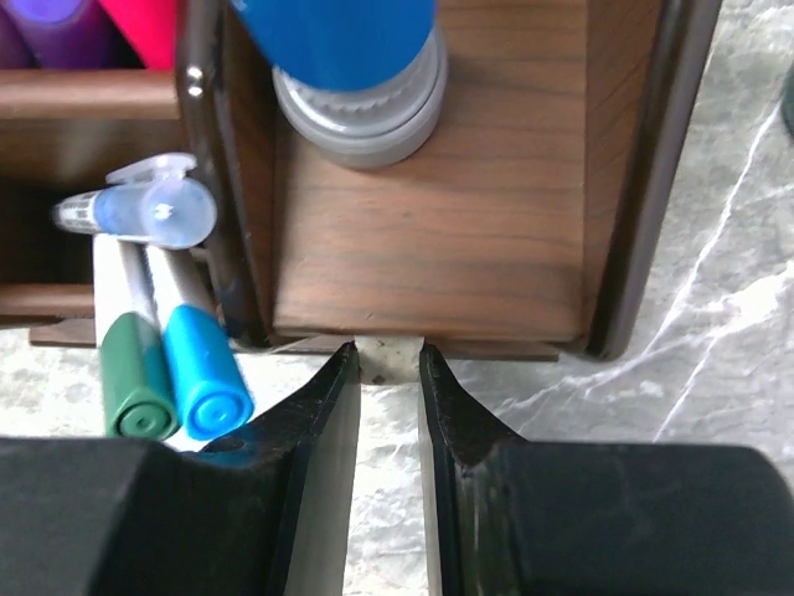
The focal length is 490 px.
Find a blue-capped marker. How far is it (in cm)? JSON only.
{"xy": [214, 397], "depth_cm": 8.3}
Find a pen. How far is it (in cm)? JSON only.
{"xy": [137, 385], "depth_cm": 8.4}
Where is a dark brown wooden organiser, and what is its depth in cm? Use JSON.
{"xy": [511, 235], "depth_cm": 10.4}
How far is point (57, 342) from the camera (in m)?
0.182
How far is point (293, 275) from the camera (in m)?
0.106
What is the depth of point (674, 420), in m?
0.188
